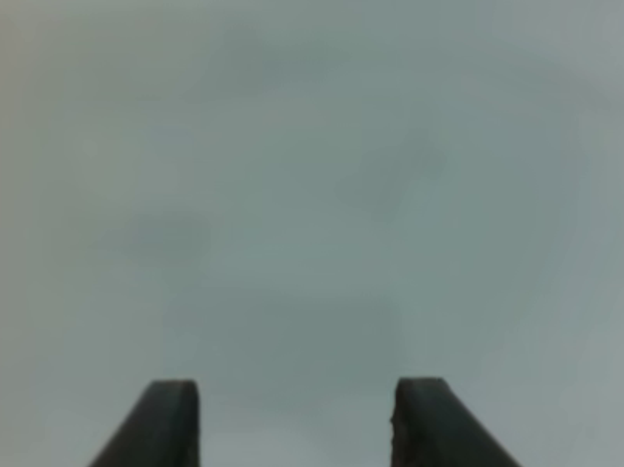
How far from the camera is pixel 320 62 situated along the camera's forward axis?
27.7 cm

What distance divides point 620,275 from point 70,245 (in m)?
0.154

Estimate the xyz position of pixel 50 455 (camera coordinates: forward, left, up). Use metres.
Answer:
(0.262, 0.073, -0.062)

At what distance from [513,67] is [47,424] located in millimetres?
166

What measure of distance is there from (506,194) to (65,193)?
12.7 centimetres

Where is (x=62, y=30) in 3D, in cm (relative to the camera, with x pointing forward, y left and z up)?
(28.2, 7.5, 6.1)

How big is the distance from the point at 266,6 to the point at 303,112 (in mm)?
35

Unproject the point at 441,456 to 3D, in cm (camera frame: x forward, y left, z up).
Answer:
(9.6, -1.3, -2.2)

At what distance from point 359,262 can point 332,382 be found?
34 mm

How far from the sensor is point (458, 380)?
0.858ft

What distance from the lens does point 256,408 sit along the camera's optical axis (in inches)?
10.32

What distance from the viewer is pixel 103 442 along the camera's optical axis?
10.34 inches

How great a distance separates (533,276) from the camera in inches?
10.45

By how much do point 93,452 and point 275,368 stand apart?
5.5cm

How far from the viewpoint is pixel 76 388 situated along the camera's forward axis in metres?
0.265

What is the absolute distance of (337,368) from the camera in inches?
10.36

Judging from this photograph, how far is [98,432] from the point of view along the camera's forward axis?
263 mm

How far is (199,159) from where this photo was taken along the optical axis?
0.274 m
